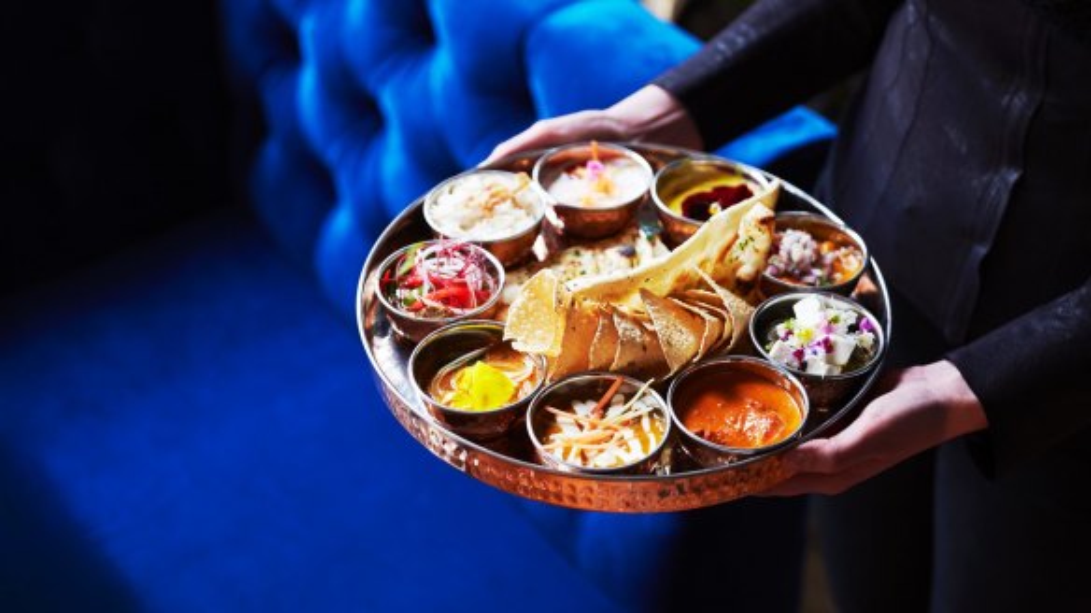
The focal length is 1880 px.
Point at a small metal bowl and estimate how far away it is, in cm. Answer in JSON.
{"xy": [722, 370], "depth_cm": 120.9}
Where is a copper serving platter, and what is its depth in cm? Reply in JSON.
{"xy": [518, 455], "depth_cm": 118.3}
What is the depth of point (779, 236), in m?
1.299
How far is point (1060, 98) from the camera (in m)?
1.225
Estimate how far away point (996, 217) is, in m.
1.282
